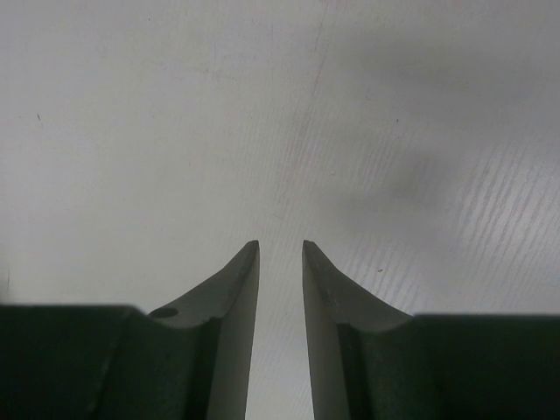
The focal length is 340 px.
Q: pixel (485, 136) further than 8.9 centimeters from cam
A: Yep
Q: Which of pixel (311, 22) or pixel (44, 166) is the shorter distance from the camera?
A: Pixel (311, 22)
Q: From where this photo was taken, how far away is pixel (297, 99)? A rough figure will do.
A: 25 centimeters
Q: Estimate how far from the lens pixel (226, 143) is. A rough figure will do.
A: 28 centimeters
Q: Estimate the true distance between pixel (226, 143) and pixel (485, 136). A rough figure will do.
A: 18 centimeters
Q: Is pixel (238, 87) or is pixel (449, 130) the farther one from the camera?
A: Pixel (238, 87)
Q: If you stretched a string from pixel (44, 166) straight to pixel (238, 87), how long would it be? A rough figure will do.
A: 25 centimeters
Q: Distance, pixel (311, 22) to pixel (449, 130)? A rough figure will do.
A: 12 centimeters
